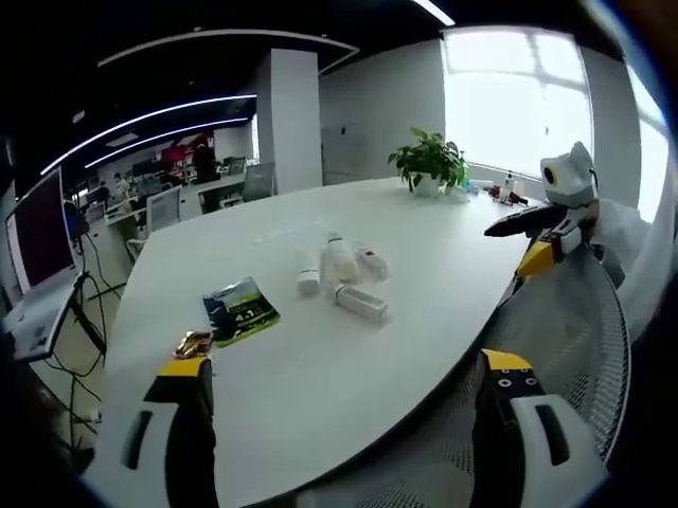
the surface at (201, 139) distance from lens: 389 centimeters
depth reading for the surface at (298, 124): 266 centimeters
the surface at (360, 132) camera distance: 308 centimeters
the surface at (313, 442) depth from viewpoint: 17 centimeters
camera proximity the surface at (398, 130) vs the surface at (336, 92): The surface at (398, 130)
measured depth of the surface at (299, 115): 262 centimeters
